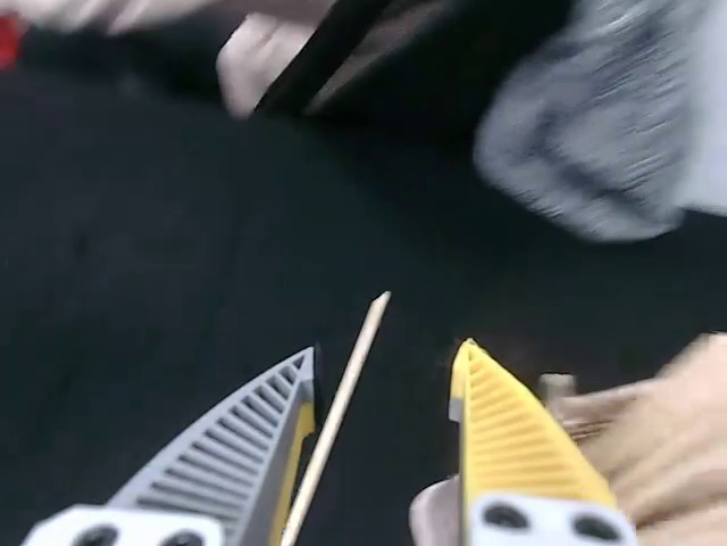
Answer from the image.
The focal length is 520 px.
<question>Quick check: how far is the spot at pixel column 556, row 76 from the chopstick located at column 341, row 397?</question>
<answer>I get 29.6 cm.</answer>
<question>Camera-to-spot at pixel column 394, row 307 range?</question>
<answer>Depth: 36.7 cm.</answer>
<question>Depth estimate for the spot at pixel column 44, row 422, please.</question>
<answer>Roughly 29.5 cm from the viewpoint.</answer>
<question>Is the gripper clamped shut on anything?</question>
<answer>No, its two jaws are open and not clamped on anything.</answer>
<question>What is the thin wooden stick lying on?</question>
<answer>A dark surface</answer>
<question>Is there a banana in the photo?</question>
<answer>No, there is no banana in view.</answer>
